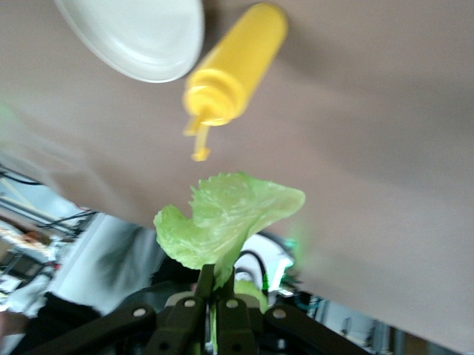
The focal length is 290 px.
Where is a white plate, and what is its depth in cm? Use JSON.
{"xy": [149, 40], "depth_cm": 36.4}
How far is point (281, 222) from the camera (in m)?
0.582
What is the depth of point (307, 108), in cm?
35.6
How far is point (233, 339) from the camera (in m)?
0.089
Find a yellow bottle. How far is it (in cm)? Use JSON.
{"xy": [221, 86], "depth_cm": 21.6}
